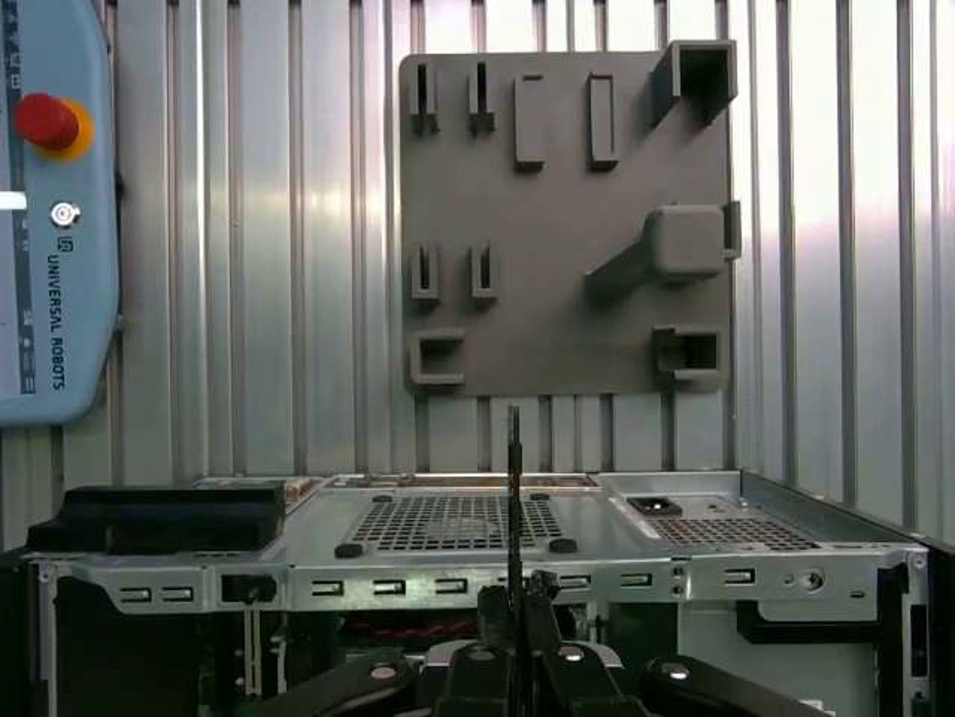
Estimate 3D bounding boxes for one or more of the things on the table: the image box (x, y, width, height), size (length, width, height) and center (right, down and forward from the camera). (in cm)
1. gray plastic fixture board: [400, 40, 340, 356]; [21.5, 20.4, 14.3]; [5.8, -8.6, 30.8] cm

